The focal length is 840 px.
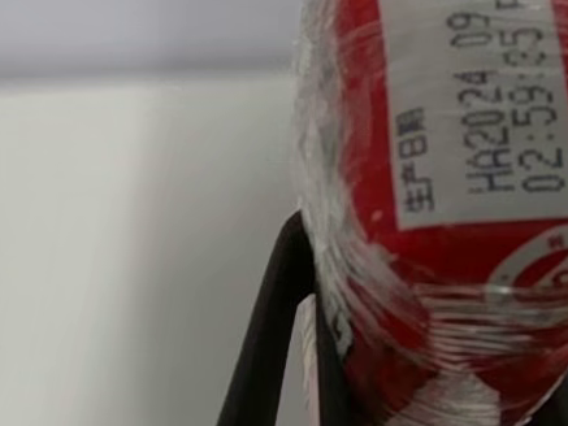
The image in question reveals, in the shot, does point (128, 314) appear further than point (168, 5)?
No

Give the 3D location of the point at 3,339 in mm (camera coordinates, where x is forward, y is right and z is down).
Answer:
(395, -128, 59)

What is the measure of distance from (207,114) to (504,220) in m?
0.41

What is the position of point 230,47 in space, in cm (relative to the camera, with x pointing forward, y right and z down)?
(48.8, -2.9, -9.3)

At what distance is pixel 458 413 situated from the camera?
0.08 metres

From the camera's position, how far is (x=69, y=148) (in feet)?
1.52

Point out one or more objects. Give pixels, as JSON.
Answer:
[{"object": "milk", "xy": [486, 162]}]

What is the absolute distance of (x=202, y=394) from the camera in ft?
1.21

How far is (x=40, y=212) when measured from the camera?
0.44 meters

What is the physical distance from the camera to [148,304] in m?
0.40

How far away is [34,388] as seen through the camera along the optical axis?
37.8 centimetres

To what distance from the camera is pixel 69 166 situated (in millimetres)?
454

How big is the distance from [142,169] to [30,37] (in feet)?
0.36

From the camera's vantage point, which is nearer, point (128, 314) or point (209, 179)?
point (128, 314)

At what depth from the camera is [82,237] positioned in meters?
0.43

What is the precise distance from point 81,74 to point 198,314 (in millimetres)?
187

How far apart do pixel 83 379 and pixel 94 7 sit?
0.21 metres
